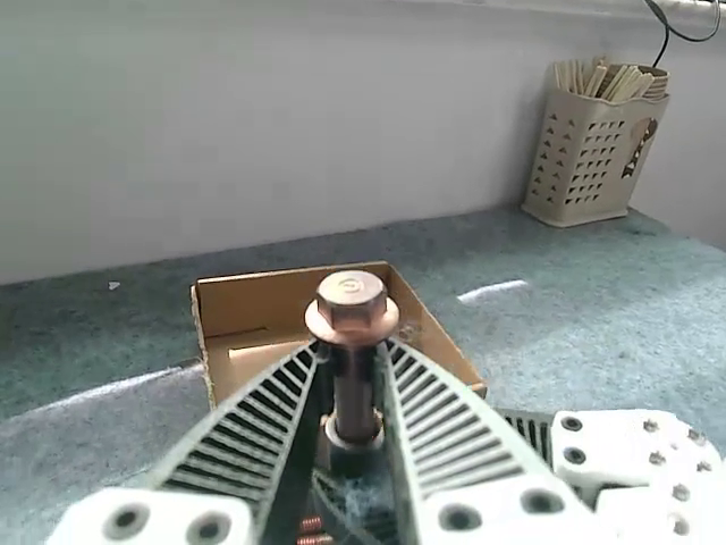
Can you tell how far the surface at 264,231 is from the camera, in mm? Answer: It's 524 mm away.
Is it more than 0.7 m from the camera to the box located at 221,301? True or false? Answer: False.
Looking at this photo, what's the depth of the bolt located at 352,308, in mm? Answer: Close to 111 mm.
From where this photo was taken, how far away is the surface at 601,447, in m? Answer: Depth: 0.127 m.
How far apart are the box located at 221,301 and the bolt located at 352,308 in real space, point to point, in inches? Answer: Somewhere around 11.3 in.
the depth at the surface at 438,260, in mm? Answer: Depth: 537 mm.
